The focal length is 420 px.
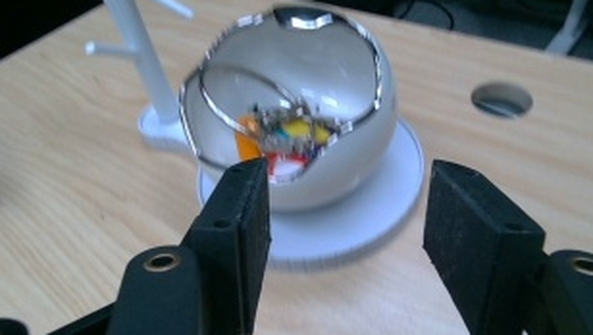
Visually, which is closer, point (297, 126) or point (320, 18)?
point (320, 18)

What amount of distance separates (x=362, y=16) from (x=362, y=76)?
0.767 feet

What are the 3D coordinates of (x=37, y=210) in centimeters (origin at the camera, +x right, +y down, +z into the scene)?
(-21.0, 3.5, 34.6)

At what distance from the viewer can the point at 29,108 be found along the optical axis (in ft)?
1.49

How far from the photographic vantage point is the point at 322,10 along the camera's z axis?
0.854 ft

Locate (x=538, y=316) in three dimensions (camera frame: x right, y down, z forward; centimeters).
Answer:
(4.2, 2.6, 7.0)

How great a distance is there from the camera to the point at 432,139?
0.33m

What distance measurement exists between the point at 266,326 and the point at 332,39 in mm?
184

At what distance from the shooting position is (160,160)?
36.3cm

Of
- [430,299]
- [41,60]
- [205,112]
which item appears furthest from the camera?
[41,60]

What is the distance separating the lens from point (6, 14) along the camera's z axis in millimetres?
982

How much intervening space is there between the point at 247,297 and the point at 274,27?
23.6cm

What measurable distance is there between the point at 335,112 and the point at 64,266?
0.22 m

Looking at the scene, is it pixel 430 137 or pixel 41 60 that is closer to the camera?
pixel 430 137

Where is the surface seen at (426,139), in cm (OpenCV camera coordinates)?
(10.4, -2.2, 33.1)

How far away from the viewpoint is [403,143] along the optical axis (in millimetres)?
314

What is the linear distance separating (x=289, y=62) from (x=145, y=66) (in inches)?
4.60

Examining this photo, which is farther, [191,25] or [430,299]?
[191,25]

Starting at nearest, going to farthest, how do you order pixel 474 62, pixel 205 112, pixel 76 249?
pixel 205 112 < pixel 76 249 < pixel 474 62

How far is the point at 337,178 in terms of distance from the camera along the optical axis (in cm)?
23.6

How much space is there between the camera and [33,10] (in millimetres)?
1026

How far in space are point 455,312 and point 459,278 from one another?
6.59 inches

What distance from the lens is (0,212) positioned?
350 millimetres
